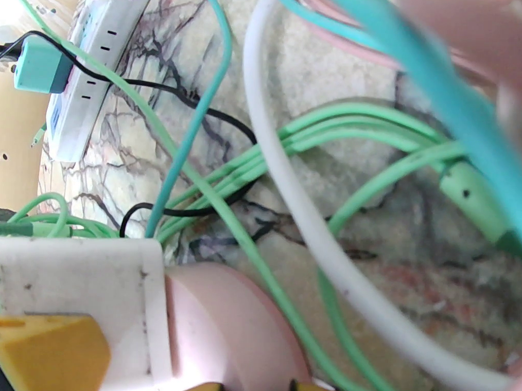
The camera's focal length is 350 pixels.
Sweeping your eyes across this photo in one direction, from which side, left or right, should you start so that the round pink socket at column 227, row 322 is seen before the white power strip at column 114, row 29?
=> right
Which sideways nudge to the white power strip at column 114, row 29 is the risky one with the round pink socket at column 227, row 322 nearby, right or left from the camera's view?
=> right
If you cropped rows off the top of the photo one at a time, which of the round pink socket at column 227, row 322 or the white power strip at column 114, row 29 would disappear first?
=> the white power strip
If the round pink socket at column 227, row 322 were picked up and set down right beside the white power strip at column 114, row 29, would it have moved mostly away from the camera or toward the camera?
=> away from the camera
